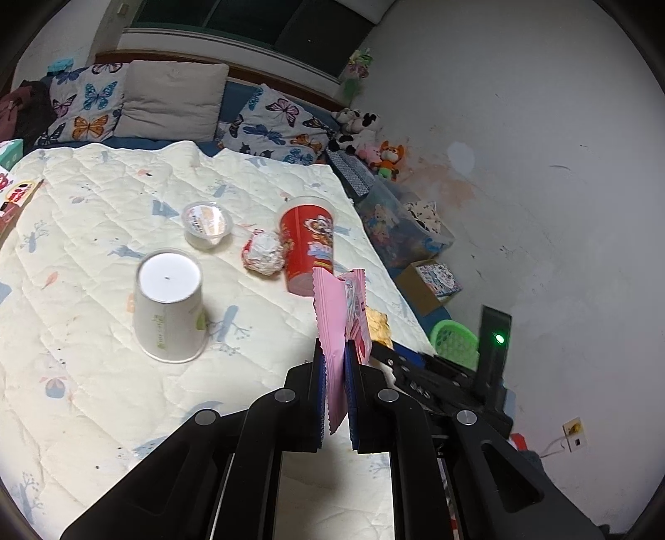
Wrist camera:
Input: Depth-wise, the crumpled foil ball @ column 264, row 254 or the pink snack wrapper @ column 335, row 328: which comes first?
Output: pink snack wrapper
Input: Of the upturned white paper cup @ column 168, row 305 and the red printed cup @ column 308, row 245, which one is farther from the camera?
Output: red printed cup
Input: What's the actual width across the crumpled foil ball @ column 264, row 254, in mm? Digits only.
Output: 49
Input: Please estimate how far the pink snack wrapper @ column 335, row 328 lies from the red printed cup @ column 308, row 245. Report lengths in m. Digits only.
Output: 0.203
